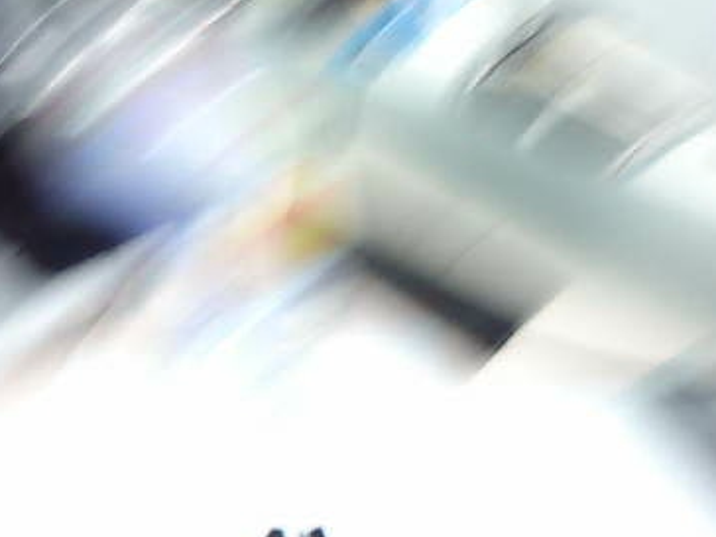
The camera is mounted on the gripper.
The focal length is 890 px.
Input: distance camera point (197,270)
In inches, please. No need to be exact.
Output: Roughly 32 in.
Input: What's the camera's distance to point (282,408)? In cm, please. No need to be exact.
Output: Maybe 70 cm.
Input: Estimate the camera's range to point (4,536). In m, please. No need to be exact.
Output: That's 0.63 m.
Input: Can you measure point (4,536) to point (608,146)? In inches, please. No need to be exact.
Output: I get 21 in.
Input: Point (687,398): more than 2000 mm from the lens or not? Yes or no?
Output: No
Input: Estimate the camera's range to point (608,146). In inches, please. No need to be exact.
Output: That's 28 in.
